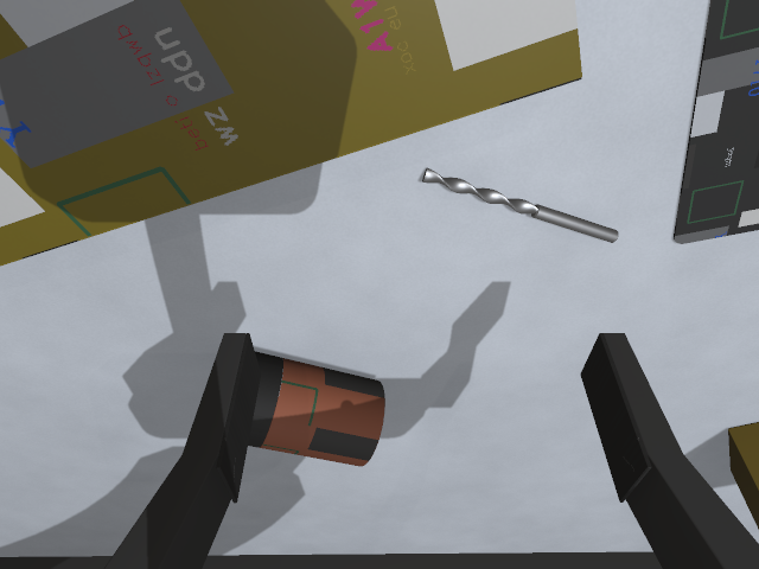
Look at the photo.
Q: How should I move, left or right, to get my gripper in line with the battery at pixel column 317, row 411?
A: left
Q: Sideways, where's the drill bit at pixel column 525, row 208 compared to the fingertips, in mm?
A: right: 31 millimeters
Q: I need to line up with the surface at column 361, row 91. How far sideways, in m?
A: left: 0.014 meters
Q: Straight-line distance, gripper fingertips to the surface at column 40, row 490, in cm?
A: 26.9 centimeters
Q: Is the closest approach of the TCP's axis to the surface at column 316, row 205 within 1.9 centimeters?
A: no
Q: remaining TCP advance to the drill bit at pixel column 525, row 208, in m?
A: 0.042 meters
